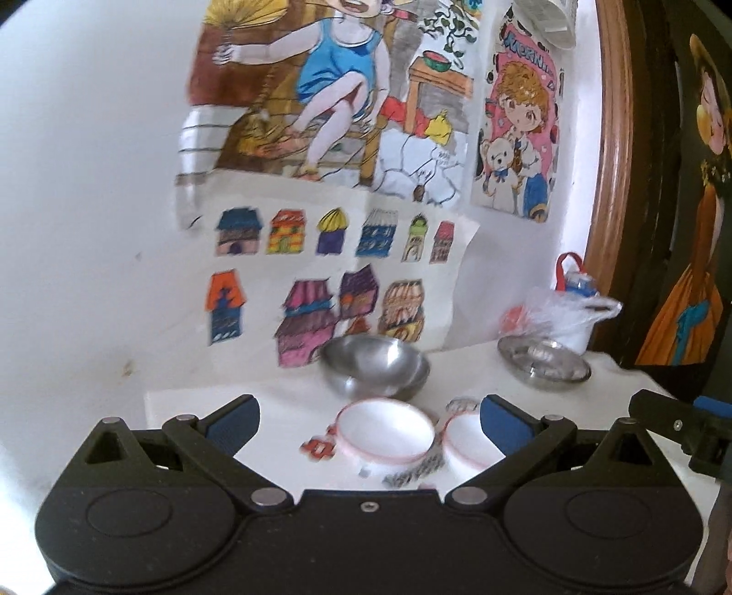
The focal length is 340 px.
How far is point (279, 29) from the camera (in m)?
0.249
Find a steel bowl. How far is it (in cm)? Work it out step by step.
Pixel: (362, 366)
Edge pixels: (320, 366), (429, 368)
Size in pixels = √((429 - 320)² + (368 - 366)²) = 109 px
Real size ≈ 12.2 cm
Depth = focal length · real size / size in pixels = 340 · 12.2 / 109 = 38.1 cm
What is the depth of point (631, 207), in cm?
55.0
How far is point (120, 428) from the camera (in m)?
0.079
